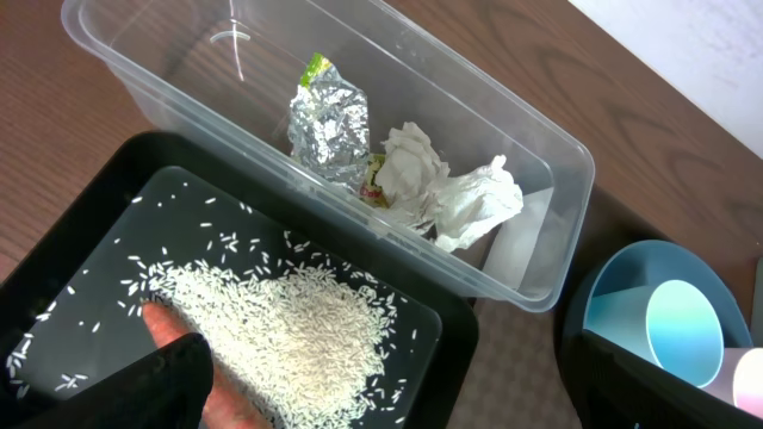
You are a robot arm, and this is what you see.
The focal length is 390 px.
Query: Suppose a hand passes sideways just in front of the lens, blocking the silver foil wrapper later than the light-blue cup. From which side, right or left, did it enter?
Result: right
Query: If I crop a thin strip at a time from the right side, which of the light-blue cup or the silver foil wrapper stays in the picture longer?
Result: the silver foil wrapper
Query: Scanning the photo from its right edge to its left, does the centre come after or before the black tray @ 101,219?
Result: before
